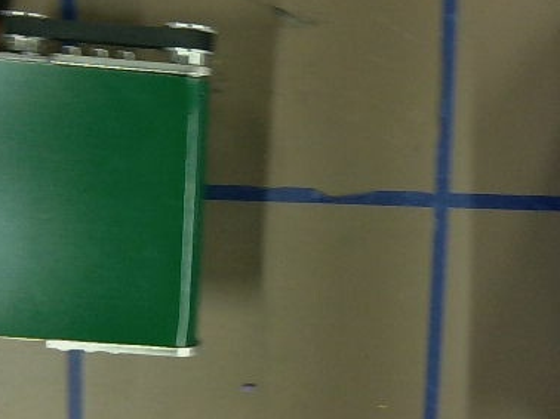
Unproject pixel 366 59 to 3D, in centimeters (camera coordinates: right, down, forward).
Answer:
(5.6, -9.6, 43.5)

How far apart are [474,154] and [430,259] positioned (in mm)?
76

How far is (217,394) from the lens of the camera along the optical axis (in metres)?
0.469

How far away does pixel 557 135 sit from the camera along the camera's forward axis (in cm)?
44.4

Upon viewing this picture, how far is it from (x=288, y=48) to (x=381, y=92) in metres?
0.066

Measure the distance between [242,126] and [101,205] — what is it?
0.352ft

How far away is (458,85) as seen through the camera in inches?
17.26

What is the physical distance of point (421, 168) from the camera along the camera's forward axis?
446 mm

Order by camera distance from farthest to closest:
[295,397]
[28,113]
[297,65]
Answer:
[295,397]
[297,65]
[28,113]

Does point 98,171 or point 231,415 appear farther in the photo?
point 231,415

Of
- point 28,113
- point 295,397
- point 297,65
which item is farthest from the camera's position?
point 295,397

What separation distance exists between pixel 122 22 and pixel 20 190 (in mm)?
125

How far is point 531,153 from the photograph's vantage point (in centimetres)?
44.6

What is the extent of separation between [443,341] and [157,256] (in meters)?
0.206

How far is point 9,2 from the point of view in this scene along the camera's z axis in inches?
16.83

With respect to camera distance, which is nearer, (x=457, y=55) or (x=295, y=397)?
(x=457, y=55)

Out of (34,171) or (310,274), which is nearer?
(34,171)

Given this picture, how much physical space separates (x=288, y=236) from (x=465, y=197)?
0.121 metres

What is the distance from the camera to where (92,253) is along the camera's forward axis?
38.6cm

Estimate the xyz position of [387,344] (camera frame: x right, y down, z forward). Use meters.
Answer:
(0.073, 0.092, 0.465)

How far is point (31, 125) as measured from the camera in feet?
1.226

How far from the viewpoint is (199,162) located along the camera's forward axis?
1.249 feet

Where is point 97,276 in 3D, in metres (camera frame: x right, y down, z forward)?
(-0.102, 0.037, 0.388)
